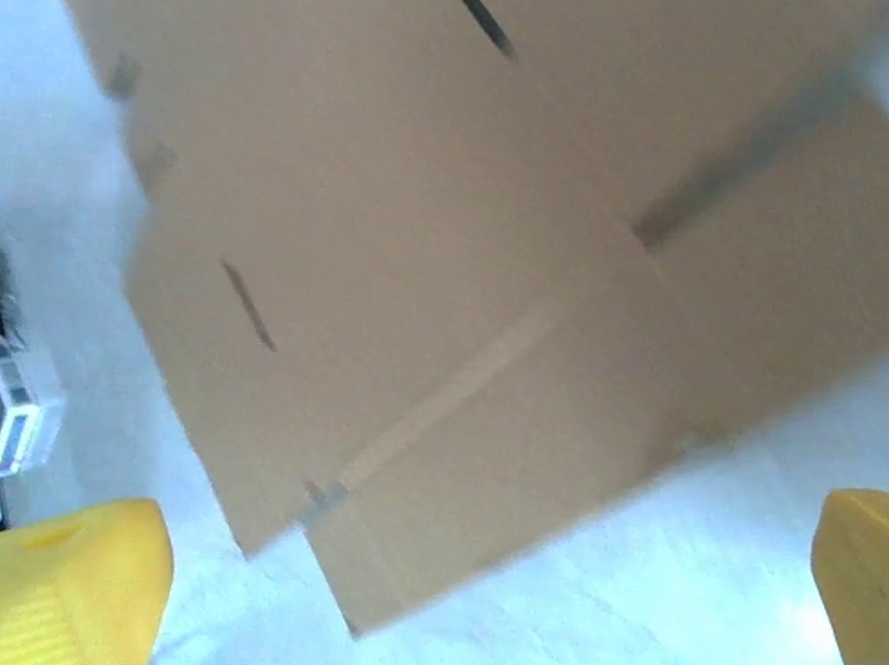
Q: Find the distance between the cardboard at x=453, y=231 and the camera. (in millimeters)
A: ~210 millimetres.
Q: Is my end effector aligned on the cardboard at x=453, y=231 inside 30 millimetres? Answer yes or no.
A: Yes.
